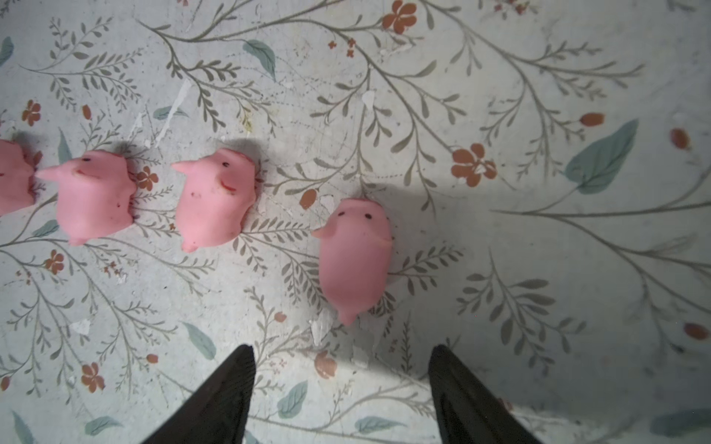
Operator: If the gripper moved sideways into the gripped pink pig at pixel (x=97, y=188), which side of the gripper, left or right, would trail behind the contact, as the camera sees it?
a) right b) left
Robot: a
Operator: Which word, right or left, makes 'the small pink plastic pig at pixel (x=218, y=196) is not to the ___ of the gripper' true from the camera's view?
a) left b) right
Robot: b
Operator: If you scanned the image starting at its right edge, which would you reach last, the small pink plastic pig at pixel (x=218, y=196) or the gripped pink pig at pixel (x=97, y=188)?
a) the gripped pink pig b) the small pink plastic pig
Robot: a
